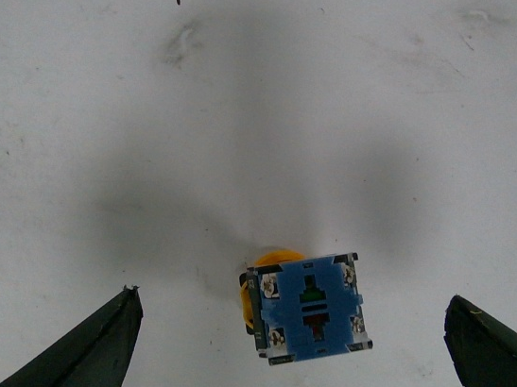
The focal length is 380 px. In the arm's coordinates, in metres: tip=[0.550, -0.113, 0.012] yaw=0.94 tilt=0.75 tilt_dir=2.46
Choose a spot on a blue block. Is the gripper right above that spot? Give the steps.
Blue block: at (312, 307)
Going straight down, the gripper lands at: (279, 293)
Gap right in the picture ≈ 0.011 m
Gap up in the picture ≈ -0.005 m
Picture right, in the arm's axes = (cos(yaw), sin(yaw)) = (cos(0.94), sin(0.94)) = (0.590, 0.808)
Picture up, in the arm's axes = (-sin(yaw), cos(yaw)) = (-0.808, 0.590)
Move = gap right · picture right + gap up · picture up = 0.011 · (0.590, 0.808) + (-0.005) · (-0.808, 0.590) = (0.011, 0.006) m
Target = tip + move = (0.550, -0.113) + (0.011, 0.006) = (0.561, -0.107) m
Distance to move = √(0.011² + 0.006²) = 0.013 m
Lined up (within 0.02 m)? 0.013 < 0.02, so yes
